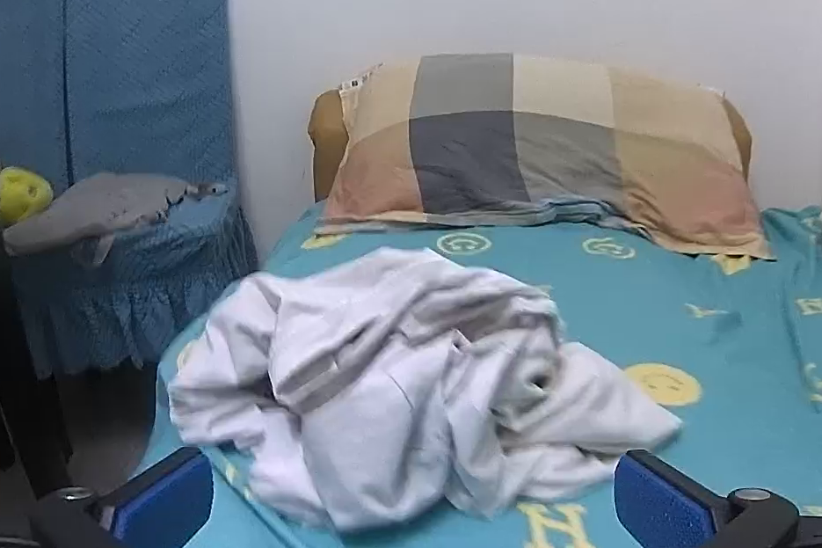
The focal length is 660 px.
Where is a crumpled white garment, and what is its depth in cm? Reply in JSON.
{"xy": [411, 389], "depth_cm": 36.7}
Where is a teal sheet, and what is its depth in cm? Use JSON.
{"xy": [760, 380], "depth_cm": 55.3}
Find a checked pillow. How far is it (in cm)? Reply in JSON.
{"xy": [541, 148], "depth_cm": 101.6}
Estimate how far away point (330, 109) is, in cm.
118.4
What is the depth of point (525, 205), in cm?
97.5
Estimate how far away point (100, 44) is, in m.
1.17
